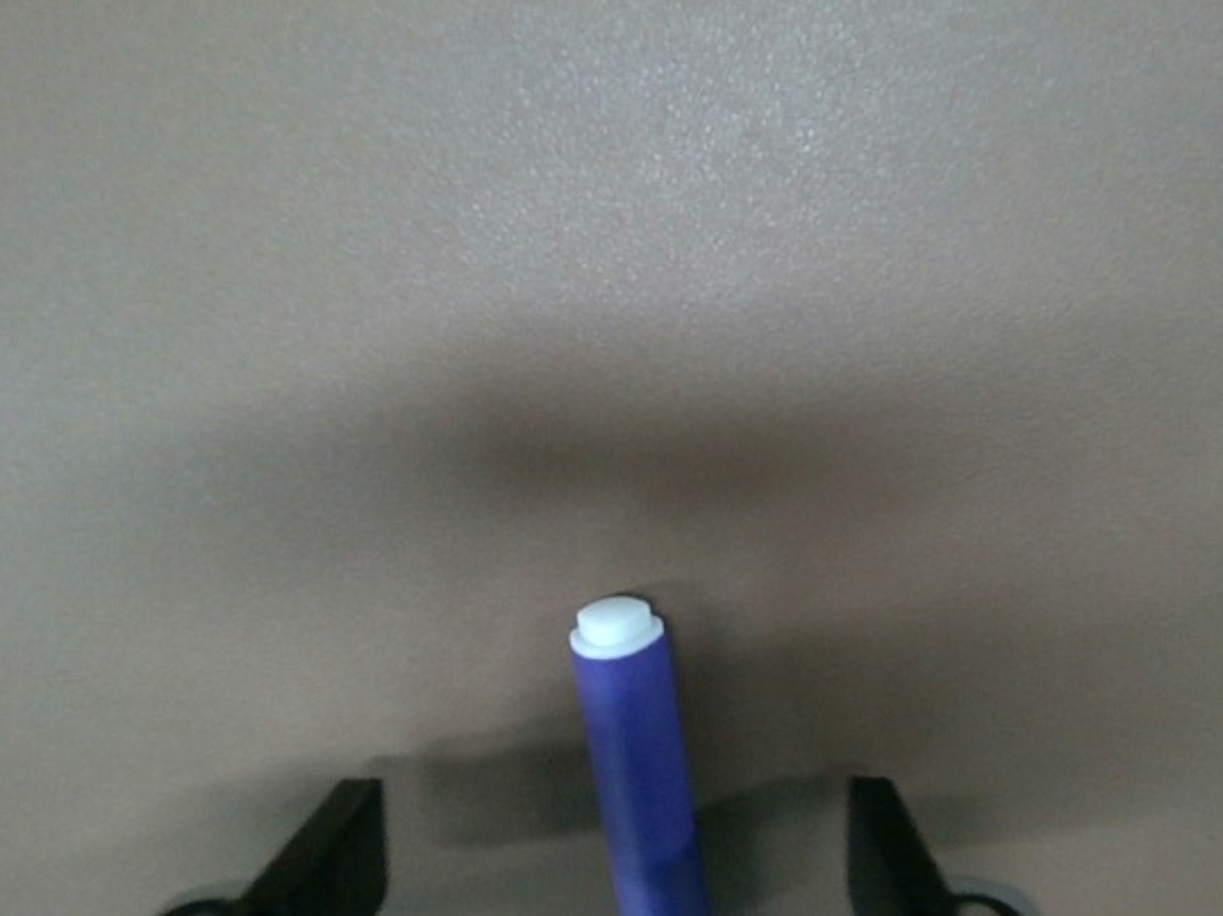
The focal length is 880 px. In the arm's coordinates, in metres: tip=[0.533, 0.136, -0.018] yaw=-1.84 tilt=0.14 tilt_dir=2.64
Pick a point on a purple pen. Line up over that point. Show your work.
Purple pen: at (644, 817)
Going straight down, the gripper lands at: (615, 806)
Error right in the image ~ 0.008 m
Error up in the image ~ 0.014 m
Image right, in the arm's axes = (cos(yaw), sin(yaw)) = (cos(-1.84), sin(-1.84)) = (-0.266, -0.964)
Image up, in the arm's axes = (-sin(yaw), cos(yaw)) = (0.964, -0.266)
Move = error right * image right + error up * image up = 0.008 * (-0.266, -0.964) + 0.014 * (0.964, -0.266) = (0.011, -0.011) m
Target = tip + move = (0.533, 0.136) + (0.011, -0.011) = (0.544, 0.125) m
Length of the move = sqrt(0.011**2 + (-0.011)**2) = 0.016 m
Lined up to begin with (within 0.02 m)? 0.016 < 0.02, so yes
